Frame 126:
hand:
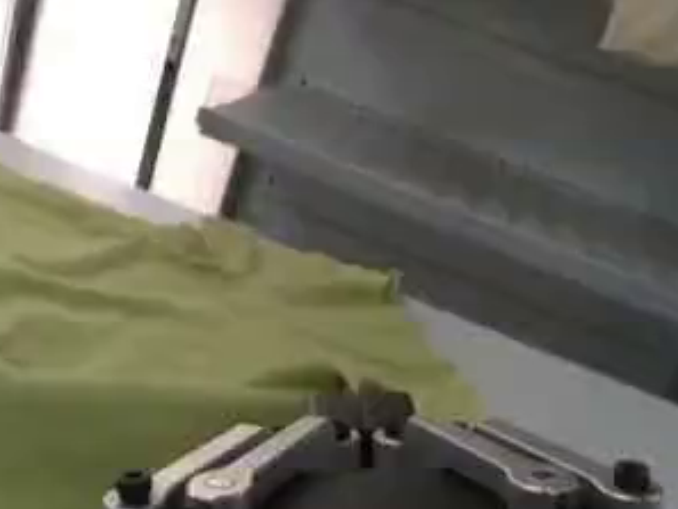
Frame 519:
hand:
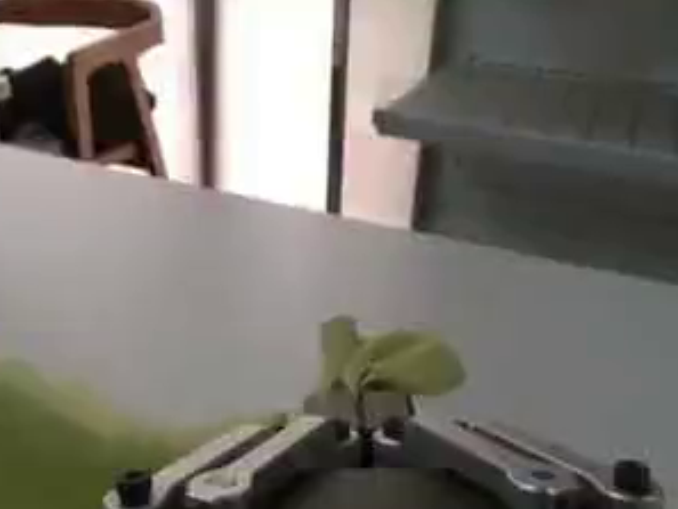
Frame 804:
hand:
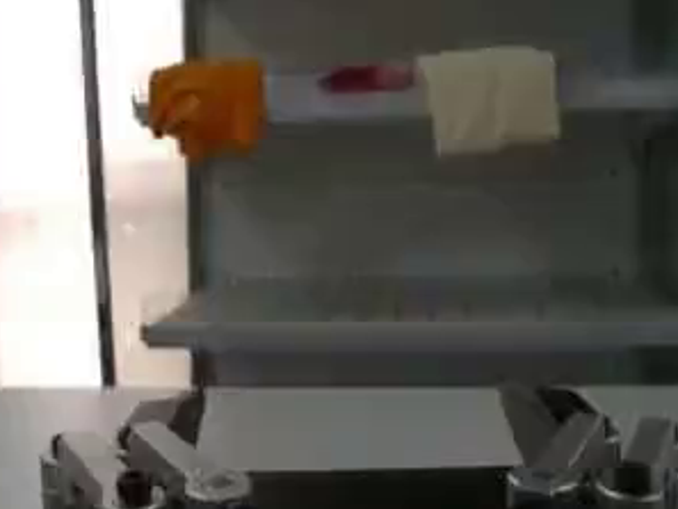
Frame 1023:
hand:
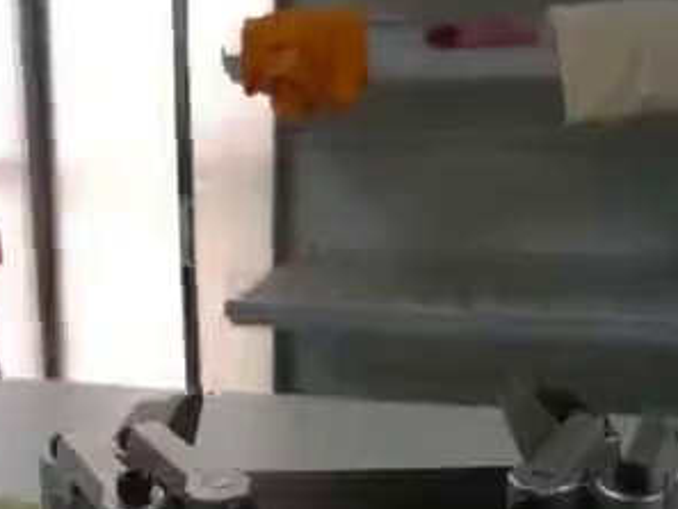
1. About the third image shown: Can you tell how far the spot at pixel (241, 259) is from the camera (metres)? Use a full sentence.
From where the picture was taken, the spot at pixel (241, 259) is about 1.59 m away.
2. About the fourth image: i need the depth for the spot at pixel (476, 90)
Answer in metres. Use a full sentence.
From where the picture was taken, the spot at pixel (476, 90) is about 1.37 m away.
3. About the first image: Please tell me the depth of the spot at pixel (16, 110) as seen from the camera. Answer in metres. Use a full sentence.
Along the camera's viewing axis, the spot at pixel (16, 110) is 1.84 m out.
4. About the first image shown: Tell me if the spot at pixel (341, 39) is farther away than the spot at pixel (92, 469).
yes
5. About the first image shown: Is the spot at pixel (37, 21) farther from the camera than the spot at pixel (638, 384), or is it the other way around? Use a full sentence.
Comparing the spot at pixel (638, 384) and the spot at pixel (37, 21), the more distant object is the spot at pixel (37, 21).
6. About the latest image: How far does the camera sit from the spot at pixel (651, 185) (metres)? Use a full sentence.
Relative to the camera, the spot at pixel (651, 185) sits at a depth of 1.34 m.
